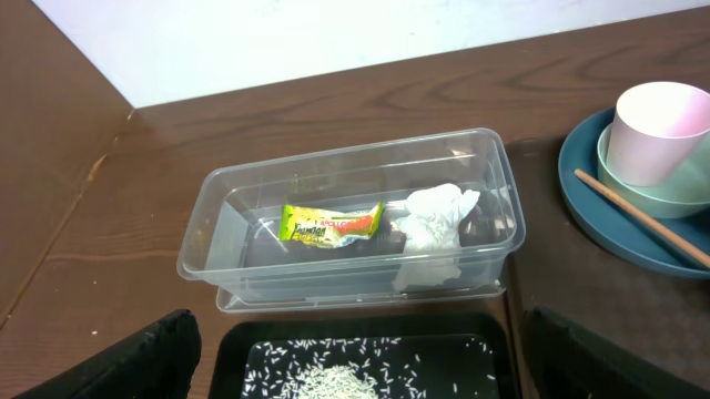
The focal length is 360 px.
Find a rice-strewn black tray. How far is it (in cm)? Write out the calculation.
Location: (435, 336)
Edge pixels: (217, 355), (508, 355)
Apparent size = 508 - 217 = 291 px
Actual size: about 28.2 cm
Depth = focal length * actual size / apparent size = 360 * 28.2 / 291 = 34.9 cm
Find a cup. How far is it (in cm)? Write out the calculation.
Location: (661, 118)
Edge pixels: (651, 184), (668, 82)
Apparent size = sqrt((668 - 651)^2 + (184 - 82)^2) = 103 px
Actual size: about 9.7 cm
Depth = focal length * actual size / apparent size = 360 * 9.7 / 103 = 33.9 cm
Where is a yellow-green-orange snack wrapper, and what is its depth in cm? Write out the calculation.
Location: (326, 228)
Edge pixels: (279, 227), (377, 225)
Apparent size = sqrt((377 - 279)^2 + (227 - 225)^2) = 98 px
Actual size: about 12.1 cm
Depth = focal length * actual size / apparent size = 360 * 12.1 / 98 = 44.4 cm
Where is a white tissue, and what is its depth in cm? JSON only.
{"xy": [437, 205], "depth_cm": 39.4}
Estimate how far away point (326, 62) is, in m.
0.629
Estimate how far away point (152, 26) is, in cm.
59.6
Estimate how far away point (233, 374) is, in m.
0.366
